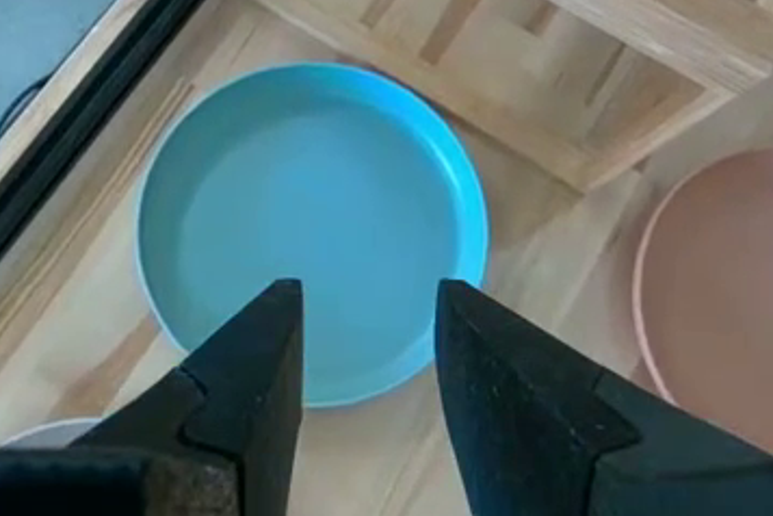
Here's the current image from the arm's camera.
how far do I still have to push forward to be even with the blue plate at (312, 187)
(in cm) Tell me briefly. The blue plate: 27.8 centimeters.
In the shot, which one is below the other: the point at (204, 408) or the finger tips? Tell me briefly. In the shot, the point at (204, 408) is below the finger tips.
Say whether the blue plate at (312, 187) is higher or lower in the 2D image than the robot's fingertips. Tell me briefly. In the 2D image, the blue plate at (312, 187) appears higher than the robot's fingertips.
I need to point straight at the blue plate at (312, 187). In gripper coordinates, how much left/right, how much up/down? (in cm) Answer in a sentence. It's 1.2 centimeters to the left and 7.9 centimeters down.
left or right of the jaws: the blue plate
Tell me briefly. Left for the blue plate.
